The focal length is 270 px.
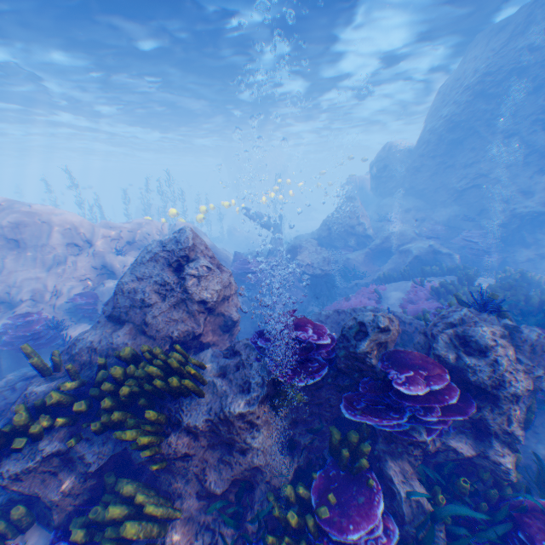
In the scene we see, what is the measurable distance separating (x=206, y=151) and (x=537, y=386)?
5137 centimetres

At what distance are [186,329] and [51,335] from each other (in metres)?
6.01

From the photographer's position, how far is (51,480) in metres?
3.94

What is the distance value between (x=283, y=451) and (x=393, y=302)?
836 cm

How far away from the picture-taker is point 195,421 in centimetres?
399

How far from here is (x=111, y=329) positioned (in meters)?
5.23

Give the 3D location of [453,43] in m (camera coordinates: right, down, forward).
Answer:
(9.70, -12.26, 14.61)

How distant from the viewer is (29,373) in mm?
6617

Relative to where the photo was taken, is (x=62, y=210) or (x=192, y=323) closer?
(x=192, y=323)

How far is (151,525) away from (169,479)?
0.55 metres

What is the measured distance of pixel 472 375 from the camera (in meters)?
4.03

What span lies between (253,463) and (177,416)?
133 cm

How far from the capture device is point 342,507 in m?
3.62

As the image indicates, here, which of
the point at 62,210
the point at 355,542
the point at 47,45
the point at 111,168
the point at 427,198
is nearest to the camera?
the point at 355,542

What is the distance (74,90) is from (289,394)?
2502 cm

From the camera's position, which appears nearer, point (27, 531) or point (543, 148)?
point (27, 531)

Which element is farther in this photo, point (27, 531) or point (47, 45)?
point (47, 45)

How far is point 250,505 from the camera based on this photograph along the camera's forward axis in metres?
4.04

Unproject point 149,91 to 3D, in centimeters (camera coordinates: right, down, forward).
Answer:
(-885, -1301, 1959)

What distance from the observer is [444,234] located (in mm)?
15852

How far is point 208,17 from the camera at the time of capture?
11648 mm

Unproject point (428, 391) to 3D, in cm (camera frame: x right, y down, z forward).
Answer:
(220, 167, 384)

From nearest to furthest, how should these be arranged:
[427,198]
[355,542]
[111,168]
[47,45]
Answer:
[355,542], [47,45], [427,198], [111,168]
